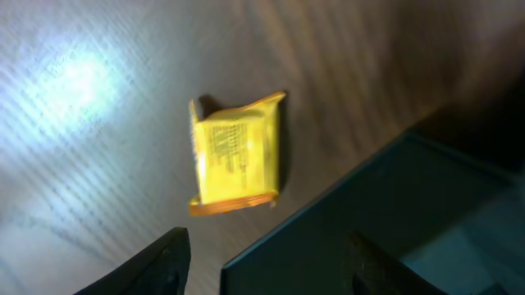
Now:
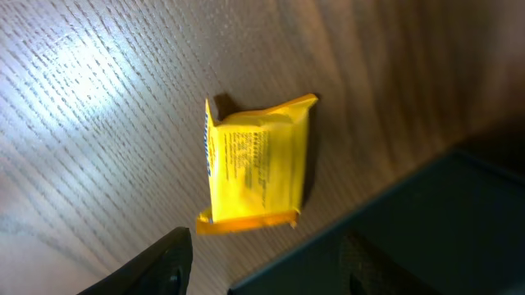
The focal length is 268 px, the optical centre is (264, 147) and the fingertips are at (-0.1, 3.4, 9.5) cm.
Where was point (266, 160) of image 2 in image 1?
[244, 148]
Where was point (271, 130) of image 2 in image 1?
[246, 123]
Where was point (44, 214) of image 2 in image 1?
[56, 208]
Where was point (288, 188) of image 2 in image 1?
[264, 172]
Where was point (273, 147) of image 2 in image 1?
[249, 136]
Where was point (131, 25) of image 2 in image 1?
[126, 41]
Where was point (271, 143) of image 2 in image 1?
[247, 134]
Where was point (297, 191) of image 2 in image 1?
[273, 174]
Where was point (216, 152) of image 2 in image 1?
[201, 143]
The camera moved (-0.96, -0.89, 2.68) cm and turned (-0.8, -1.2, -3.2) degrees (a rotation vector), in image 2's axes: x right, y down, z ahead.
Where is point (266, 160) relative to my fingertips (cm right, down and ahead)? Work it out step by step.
Same point in image 1: (244, 148)
Lens distortion: small
Without the rotation = (244, 148) rotated by (0.8, 1.2, 3.2) degrees = (250, 143)
Shift in y = 143 - 160 = -17 px
Pixels from centre = 143 - 147 = -4 px
Depth = (focal length * move down - pixels from centre * move ahead) / shift = (268 * (-0.89) - (-4) * 2.68) / (-17) = (-238.52 - (-10.72)) / (-17) = -227.8 / (-17) = 13.4 cm
Right of the camera = (x - centre x) * depth / focal length = (266 - 264) * 13.4 / 268 = 0.1 cm
Down from the camera = (y - centre y) * depth / focal length = (160 - 147) * 13.4 / 268 = 0.7 cm
Offset = (right, down, depth) - fingertips = (0.1, 0.7, 13.4) - (-0.1, 3.4, 9.5) = (0.2, -2.7, 3.9) cm
Between the fingers? no
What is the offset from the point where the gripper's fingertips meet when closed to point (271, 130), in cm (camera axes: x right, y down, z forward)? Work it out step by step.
Same point in image 1: (246, 123)
Lens distortion: small
Without the rotation = (246, 123) rotated by (0.8, 1.2, 3.2) degrees = (253, 118)
Shift in x = 253 - 271 = -18 px
Pixels from centre = 253 - 264 = -11 px
Depth = (focal length * move right - pixels from centre * move ahead) / shift = (268 * (-0.96) - (-11) * 2.68) / (-18) = (-257.28 - (-29.48)) / (-18) = -227.8 / (-18) = 12.7 cm
Right of the camera = (x - centre x) * depth / focal length = (271 - 264) * 12.7 / 268 = 0.3 cm
Down from the camera = (y - centre y) * depth / focal length = (130 - 147) * 12.7 / 268 = -0.8 cm
Offset = (right, down, depth) - fingertips = (0.3, -0.8, 12.7) - (-0.1, 3.4, 9.5) = (0.4, -4.2, 3.2) cm
Between the fingers? no
